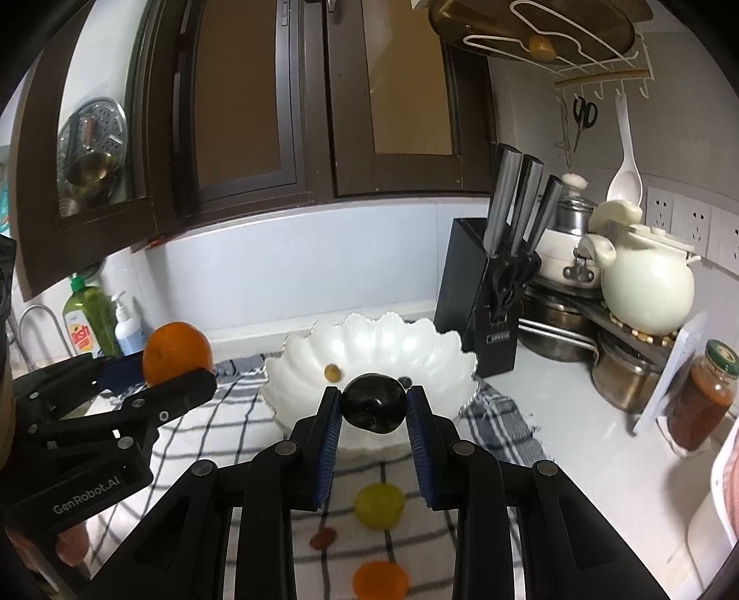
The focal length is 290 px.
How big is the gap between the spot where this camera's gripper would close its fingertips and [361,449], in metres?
0.149

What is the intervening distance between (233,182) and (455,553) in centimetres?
71.5

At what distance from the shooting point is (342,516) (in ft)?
0.773

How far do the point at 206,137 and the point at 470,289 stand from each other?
622 mm

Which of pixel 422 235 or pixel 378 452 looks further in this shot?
pixel 422 235

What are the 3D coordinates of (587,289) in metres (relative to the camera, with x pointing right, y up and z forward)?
(0.345, 0.046, 0.365)

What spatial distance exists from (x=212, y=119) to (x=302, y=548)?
2.485ft

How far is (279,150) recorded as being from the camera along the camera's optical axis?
0.507m

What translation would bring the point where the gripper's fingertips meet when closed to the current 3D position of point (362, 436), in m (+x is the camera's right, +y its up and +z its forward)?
(-0.015, -0.108, 0.196)

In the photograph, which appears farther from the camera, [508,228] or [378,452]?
[508,228]

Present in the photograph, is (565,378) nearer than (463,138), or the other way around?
(565,378)

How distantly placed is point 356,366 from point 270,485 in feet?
1.299

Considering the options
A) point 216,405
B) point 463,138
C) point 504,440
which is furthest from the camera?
point 463,138

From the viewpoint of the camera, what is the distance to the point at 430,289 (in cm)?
55.0

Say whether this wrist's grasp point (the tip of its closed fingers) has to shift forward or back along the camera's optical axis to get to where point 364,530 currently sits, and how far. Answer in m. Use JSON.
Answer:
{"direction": "forward", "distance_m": 0.091}

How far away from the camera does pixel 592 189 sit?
0.349 meters

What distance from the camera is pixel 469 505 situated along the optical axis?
55 mm

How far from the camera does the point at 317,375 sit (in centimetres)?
43.0

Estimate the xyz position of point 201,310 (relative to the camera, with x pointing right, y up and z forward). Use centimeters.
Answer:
(-32.8, 1.4, 47.2)

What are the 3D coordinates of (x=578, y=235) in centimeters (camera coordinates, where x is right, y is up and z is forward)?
(32.6, 13.1, 35.4)

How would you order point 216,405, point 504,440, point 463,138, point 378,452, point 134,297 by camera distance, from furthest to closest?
point 463,138 > point 134,297 > point 216,405 > point 504,440 > point 378,452

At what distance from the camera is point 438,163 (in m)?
0.506

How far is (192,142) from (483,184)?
65.3cm

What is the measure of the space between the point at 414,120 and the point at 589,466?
2.137 ft

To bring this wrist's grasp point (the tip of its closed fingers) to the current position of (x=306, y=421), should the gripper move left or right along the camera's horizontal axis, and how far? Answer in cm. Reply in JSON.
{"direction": "left", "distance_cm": 2.6}

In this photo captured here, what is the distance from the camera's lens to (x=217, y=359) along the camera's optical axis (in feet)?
1.622

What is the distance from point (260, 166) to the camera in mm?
514
